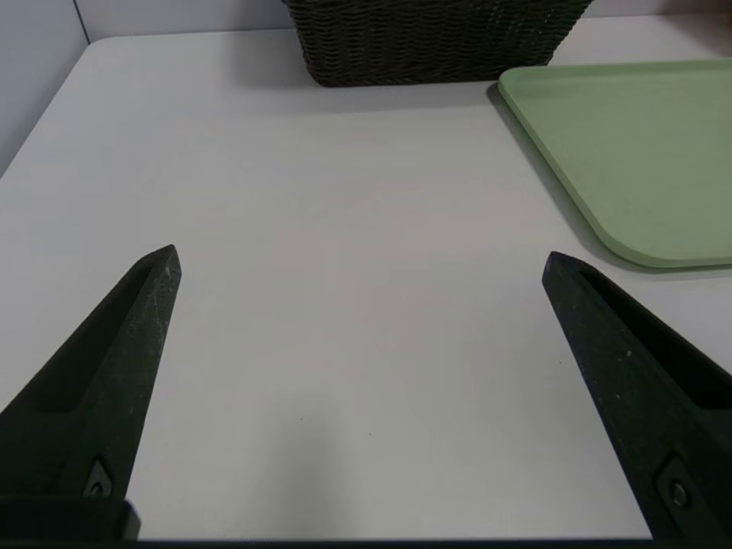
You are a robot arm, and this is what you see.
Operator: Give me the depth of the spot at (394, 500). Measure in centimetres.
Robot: It's about 21.2 cm away.
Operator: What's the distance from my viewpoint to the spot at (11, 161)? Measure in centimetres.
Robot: Maybe 39.4 cm.
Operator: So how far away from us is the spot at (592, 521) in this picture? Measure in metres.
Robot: Roughly 0.211 m from the viewpoint.
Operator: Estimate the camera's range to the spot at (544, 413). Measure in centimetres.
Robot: I'd estimate 24.4 cm.
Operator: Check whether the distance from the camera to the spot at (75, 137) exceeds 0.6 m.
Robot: no
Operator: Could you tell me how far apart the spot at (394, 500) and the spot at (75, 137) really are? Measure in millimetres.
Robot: It's about 393 mm.
